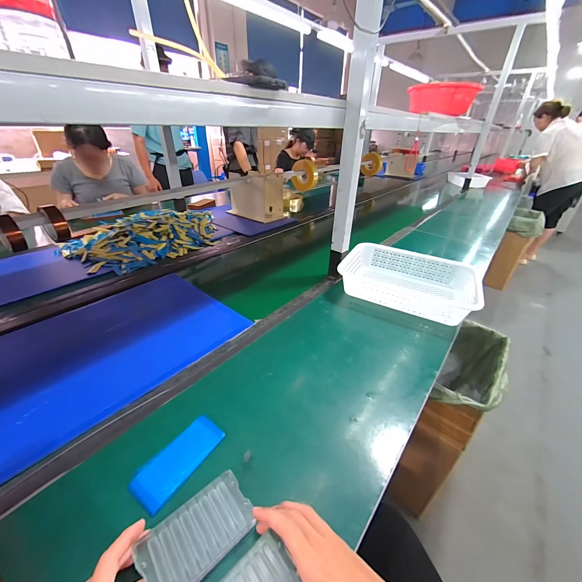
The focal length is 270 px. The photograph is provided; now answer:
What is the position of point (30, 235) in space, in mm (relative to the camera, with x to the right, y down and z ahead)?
(-1301, -278, 1346)

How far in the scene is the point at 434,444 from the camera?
0.79 m

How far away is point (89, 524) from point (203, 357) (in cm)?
28.3

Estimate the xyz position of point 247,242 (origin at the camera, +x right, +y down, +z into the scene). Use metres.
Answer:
(-0.191, -0.210, 1.173)

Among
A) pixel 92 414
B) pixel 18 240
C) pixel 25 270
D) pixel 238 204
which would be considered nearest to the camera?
pixel 92 414

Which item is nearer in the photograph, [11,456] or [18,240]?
[11,456]

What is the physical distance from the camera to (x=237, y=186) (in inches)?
53.66

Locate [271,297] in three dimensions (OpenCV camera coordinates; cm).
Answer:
(-8.0, 2.6, 109.2)

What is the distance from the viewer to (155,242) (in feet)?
3.35

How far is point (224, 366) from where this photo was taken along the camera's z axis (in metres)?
0.54

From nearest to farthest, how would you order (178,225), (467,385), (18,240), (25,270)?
(18,240)
(25,270)
(467,385)
(178,225)

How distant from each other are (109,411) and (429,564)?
0.68 meters

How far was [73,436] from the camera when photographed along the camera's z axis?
41.5 centimetres

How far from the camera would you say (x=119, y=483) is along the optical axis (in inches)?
14.11

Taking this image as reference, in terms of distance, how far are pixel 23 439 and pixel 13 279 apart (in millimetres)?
681

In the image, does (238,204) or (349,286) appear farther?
(238,204)

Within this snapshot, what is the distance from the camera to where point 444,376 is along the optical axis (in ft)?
3.45

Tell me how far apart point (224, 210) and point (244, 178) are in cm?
22.1

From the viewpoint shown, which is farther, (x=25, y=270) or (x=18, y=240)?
(x=25, y=270)

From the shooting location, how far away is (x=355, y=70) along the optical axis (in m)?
0.60

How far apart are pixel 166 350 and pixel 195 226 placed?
2.354ft

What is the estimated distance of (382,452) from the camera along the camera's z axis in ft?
1.35

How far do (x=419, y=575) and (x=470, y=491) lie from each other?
0.84m
